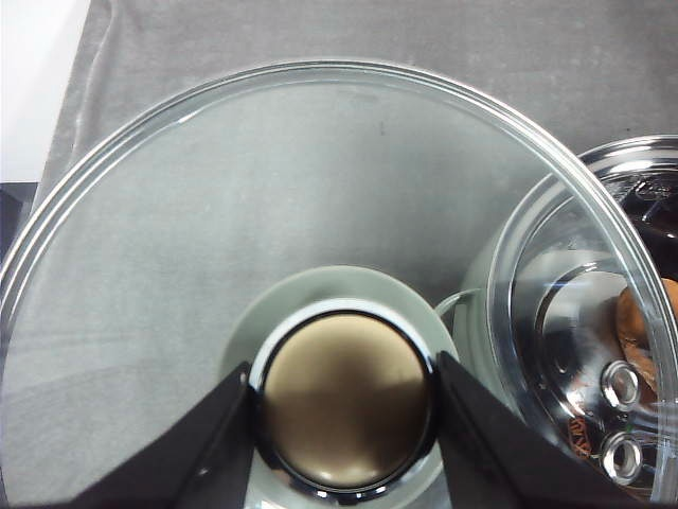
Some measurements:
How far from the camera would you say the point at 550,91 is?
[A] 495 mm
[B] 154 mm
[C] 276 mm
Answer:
A
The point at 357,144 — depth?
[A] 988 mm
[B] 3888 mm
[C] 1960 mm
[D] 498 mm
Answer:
D
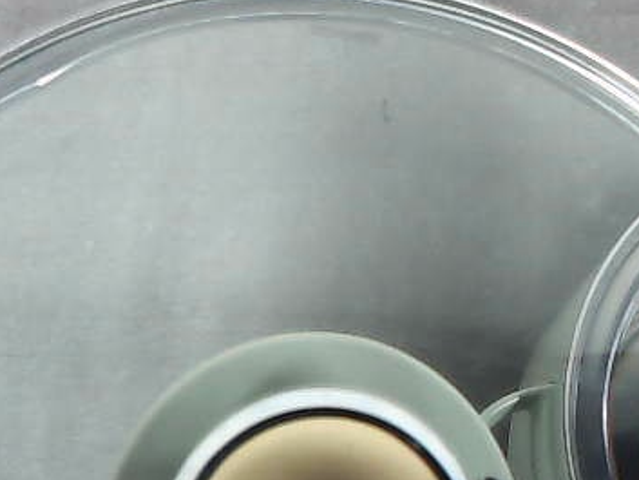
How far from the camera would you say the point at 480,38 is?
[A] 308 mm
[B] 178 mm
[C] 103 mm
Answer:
B
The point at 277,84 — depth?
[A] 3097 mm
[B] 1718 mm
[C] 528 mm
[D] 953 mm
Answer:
C
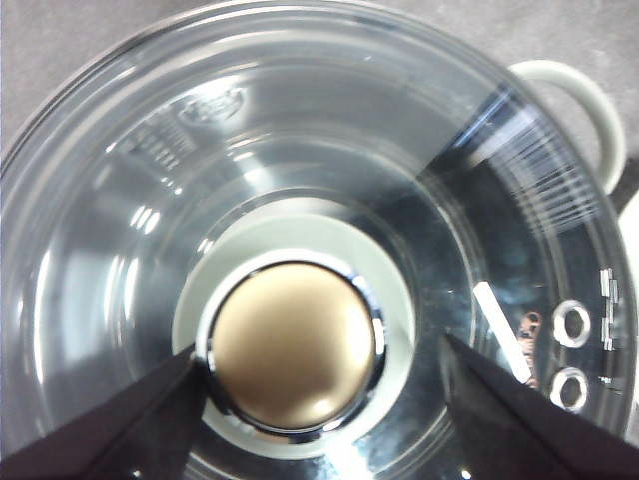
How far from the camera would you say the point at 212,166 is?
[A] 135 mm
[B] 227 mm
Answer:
B
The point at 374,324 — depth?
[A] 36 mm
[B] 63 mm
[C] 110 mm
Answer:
C
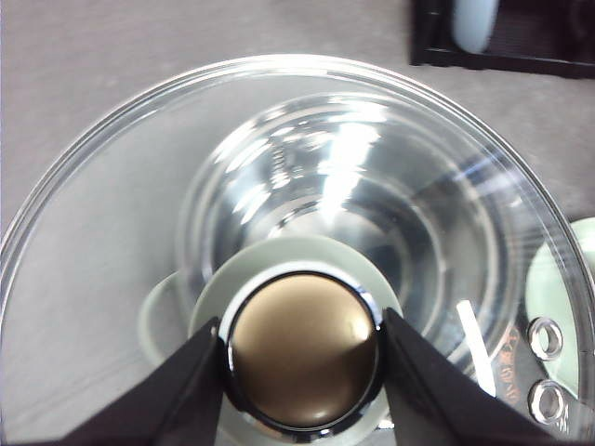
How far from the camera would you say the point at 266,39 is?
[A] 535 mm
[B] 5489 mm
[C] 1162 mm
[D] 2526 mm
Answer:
A
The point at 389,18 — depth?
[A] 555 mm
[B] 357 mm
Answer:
A
